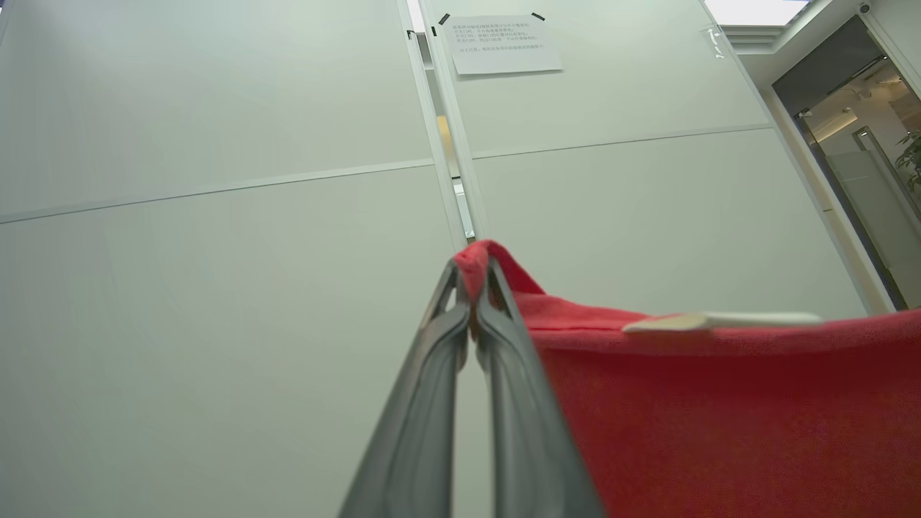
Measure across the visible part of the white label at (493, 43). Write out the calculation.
True size ≈ 30.4 cm
Edges: (450, 45), (552, 42)
Size in pixels = sqrt((552 - 450)^2 + (45 - 42)^2) = 102 px
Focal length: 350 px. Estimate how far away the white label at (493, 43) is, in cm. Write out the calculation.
Distance from the camera = focal length * true size / size in pixels = 350 * 30.4 / 102 = 104.3 cm
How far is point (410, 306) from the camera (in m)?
0.71
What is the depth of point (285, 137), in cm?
79.6
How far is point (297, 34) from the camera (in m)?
0.89
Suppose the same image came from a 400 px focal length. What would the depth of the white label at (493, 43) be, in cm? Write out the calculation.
Distance from the camera = focal length * true size / size in pixels = 400 * 30.4 / 102 = 119.2 cm
